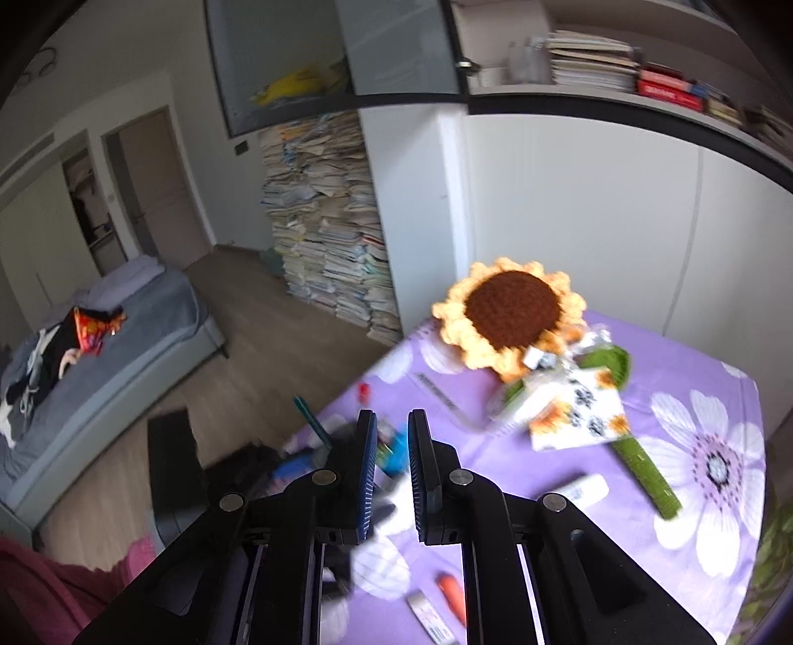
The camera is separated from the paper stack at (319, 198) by 1072 mm.
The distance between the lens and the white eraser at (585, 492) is 211 mm.
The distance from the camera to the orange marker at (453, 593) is 183 mm.
